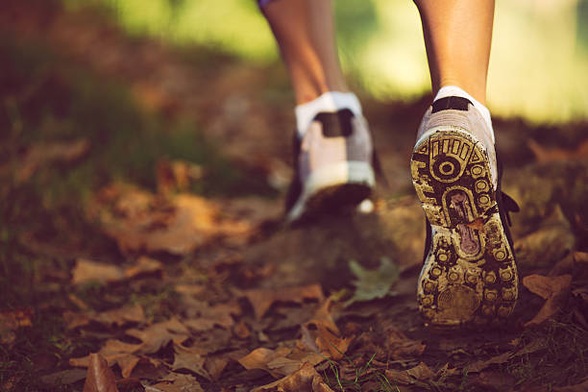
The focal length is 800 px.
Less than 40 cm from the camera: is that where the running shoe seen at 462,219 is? no
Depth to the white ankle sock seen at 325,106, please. 103.0 cm
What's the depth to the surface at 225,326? 94.4 cm
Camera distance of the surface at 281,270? 105.7 cm
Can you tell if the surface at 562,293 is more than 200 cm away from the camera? no
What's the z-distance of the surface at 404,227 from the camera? 102.3 cm
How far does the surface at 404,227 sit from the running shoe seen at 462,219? 23.8 cm
